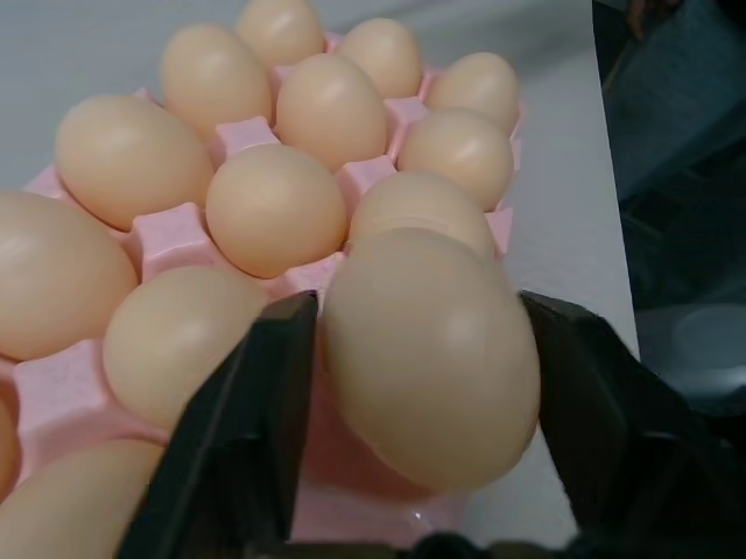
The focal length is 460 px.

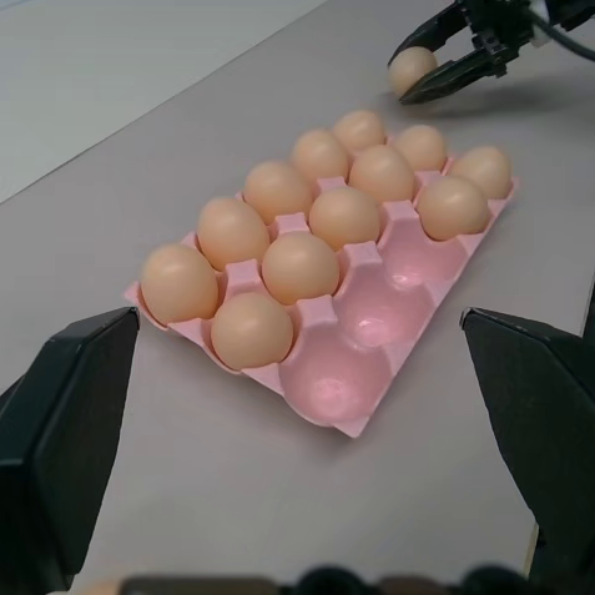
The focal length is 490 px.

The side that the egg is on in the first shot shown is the left.
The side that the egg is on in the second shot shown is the left.
